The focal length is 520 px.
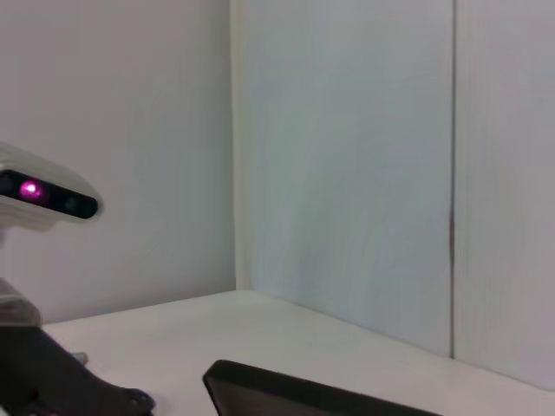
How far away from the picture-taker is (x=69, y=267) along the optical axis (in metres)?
0.70

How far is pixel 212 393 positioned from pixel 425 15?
406 mm

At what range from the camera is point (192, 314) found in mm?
748

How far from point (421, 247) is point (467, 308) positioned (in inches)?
3.06

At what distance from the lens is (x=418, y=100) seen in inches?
21.39

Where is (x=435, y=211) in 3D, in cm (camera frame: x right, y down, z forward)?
(15.7, 0.1, 54.5)

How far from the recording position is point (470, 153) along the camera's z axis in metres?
0.51

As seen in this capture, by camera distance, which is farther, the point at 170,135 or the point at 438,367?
the point at 170,135

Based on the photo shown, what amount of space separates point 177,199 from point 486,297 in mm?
452

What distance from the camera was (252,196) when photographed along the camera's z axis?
2.634 ft

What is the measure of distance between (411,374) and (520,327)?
11.3cm

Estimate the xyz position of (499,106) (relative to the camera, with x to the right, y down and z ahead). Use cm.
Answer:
(19.4, -9.4, 47.6)

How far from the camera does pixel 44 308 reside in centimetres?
69.0

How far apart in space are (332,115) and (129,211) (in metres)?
0.31

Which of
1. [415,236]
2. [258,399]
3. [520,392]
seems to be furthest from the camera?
[415,236]

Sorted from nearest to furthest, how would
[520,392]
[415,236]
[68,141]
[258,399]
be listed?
1. [258,399]
2. [520,392]
3. [415,236]
4. [68,141]

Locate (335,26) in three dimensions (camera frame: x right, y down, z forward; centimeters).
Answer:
(6.1, -21.7, 62.1)

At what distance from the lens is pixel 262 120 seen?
0.76 meters

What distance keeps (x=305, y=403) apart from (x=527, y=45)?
0.35 m

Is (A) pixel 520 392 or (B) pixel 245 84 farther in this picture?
(B) pixel 245 84

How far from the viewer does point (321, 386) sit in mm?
305

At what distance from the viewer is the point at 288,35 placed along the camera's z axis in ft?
2.26

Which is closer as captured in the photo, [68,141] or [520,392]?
[520,392]
